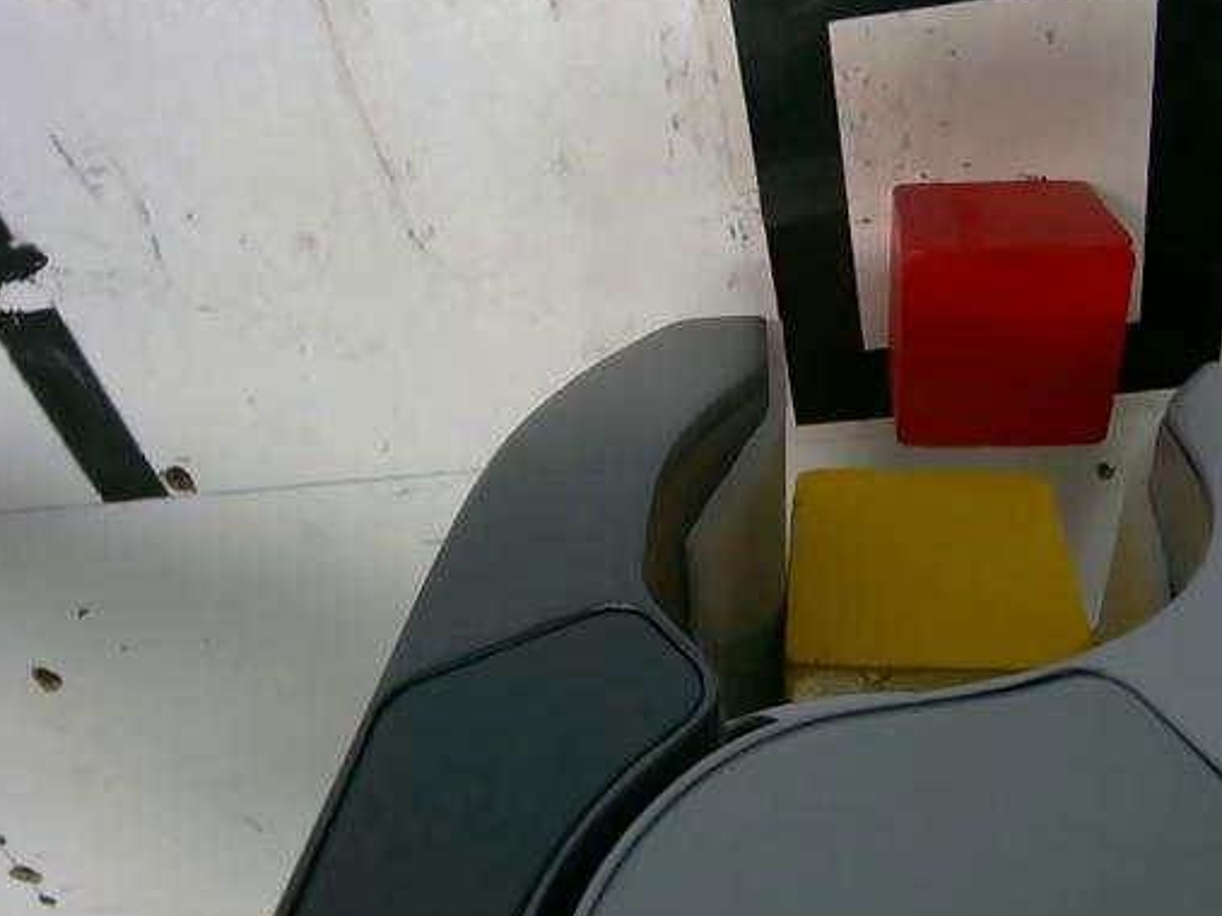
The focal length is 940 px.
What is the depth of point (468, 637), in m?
0.08
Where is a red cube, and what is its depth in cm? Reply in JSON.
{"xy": [1013, 271], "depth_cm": 15.8}
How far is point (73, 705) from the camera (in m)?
0.30
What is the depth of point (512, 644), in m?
0.07
